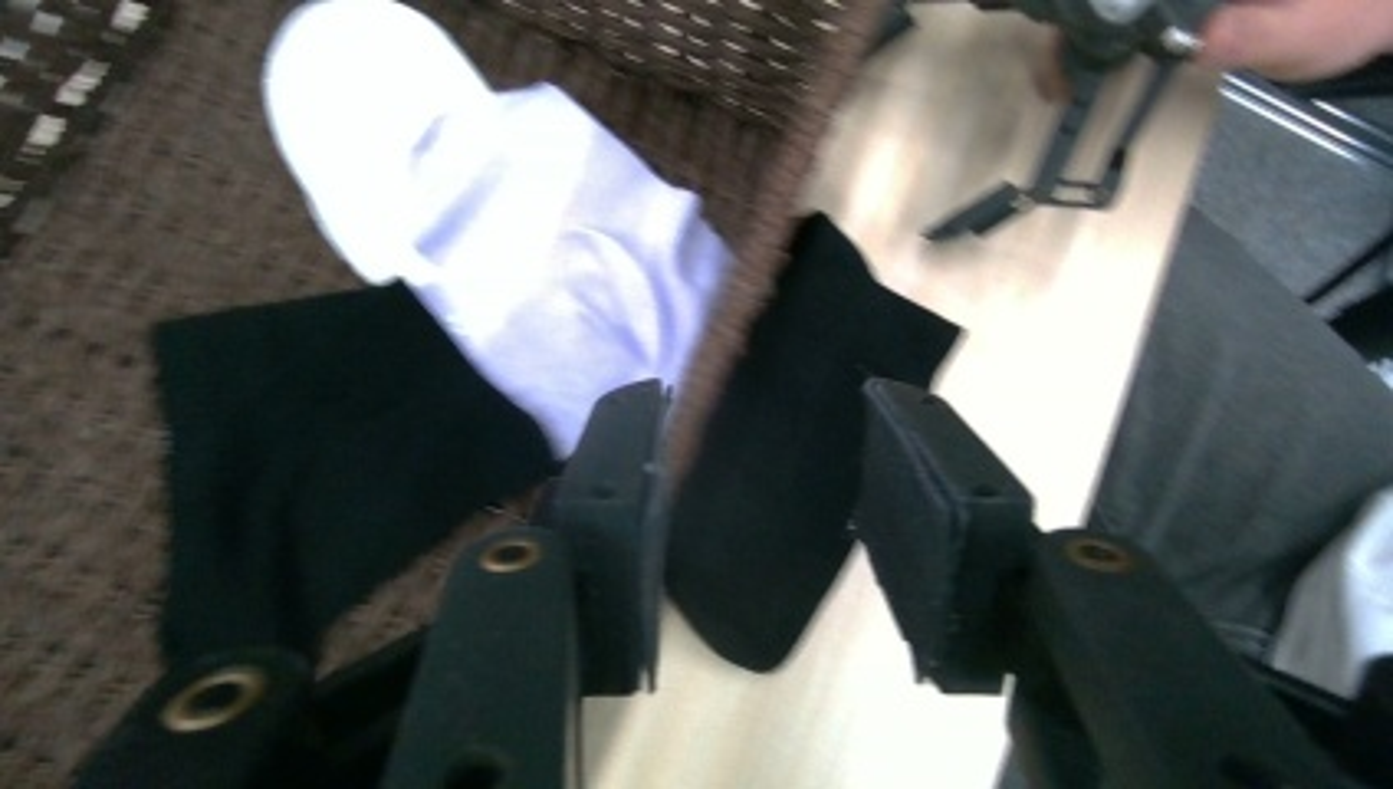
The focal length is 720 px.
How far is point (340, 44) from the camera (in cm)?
27.2
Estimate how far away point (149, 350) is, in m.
0.26
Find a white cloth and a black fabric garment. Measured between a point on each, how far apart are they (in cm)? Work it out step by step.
White cloth: at (481, 195), depth ~ 26.8 cm
Black fabric garment: at (767, 498), depth ~ 28.1 cm
Offset in the image plane ~ 15.9 cm
Depth offset = 28.1 - 26.8 = 1.3 cm
Straight-line distance = sqrt(offset in the image plane**2 + depth offset**2) = sqrt(15.9**2 + 1.3**2) = 16.0 cm
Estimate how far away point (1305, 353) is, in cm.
40.5
